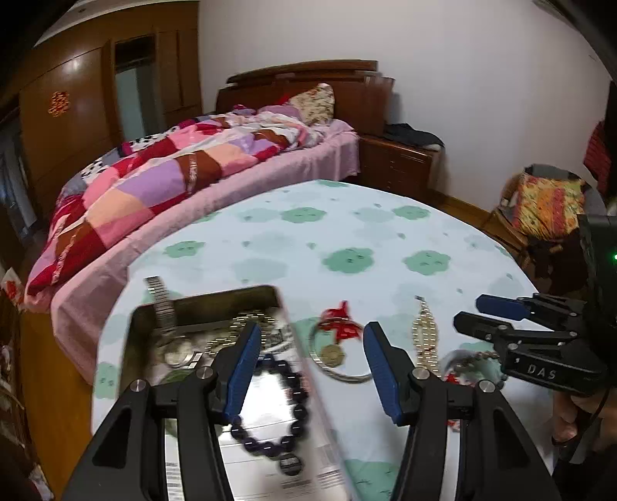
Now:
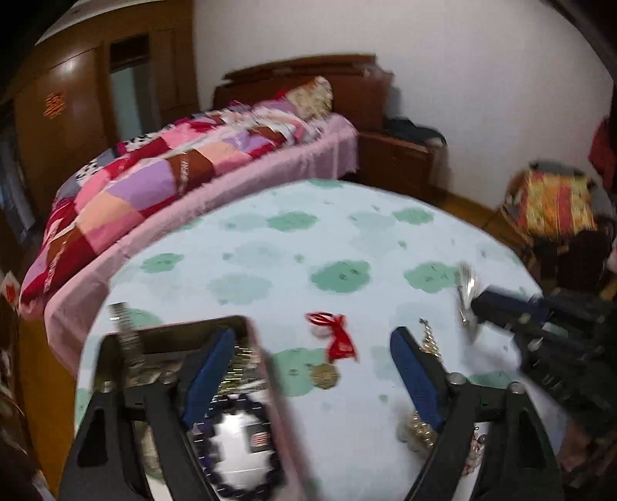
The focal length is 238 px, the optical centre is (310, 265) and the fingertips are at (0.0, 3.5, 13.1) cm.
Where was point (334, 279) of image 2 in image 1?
[342, 263]
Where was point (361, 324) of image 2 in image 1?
[366, 299]
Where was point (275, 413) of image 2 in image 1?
[301, 369]
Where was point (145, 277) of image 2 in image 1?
[169, 261]
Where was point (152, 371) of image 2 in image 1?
[182, 341]
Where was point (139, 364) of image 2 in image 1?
[170, 332]
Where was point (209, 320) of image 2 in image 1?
[239, 290]
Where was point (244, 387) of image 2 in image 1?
[269, 350]
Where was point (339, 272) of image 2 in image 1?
[346, 257]
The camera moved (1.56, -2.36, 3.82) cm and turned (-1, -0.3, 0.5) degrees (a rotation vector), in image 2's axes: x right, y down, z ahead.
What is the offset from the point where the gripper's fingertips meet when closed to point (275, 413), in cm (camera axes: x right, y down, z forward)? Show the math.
Match in image 1: (301, 369)
Lens distortion: too large to triangulate
Depth by eye ~ 12.1 cm
Right of the camera ~ -2.1 cm
Down from the camera ~ 8.8 cm
Offset = (right, down, depth) - fingertips = (-2.1, 8.8, 12.1) - (0.0, 3.5, 13.1) = (-2.1, 5.3, -1.0) cm
Would closing now pinch that exact spot? no
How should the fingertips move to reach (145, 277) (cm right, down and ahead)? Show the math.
Match in image 1: (169, 261)
Lens distortion: too large to triangulate
Depth by eye ~ 24.6 cm
Right of the camera ~ -20.8 cm
Down from the camera ~ 1.5 cm
Offset = (right, down, depth) - fingertips = (-20.8, 1.5, 24.6) - (0.0, 3.5, 13.1) = (-20.8, -2.0, 11.5) cm
Would closing now pinch that exact spot? no
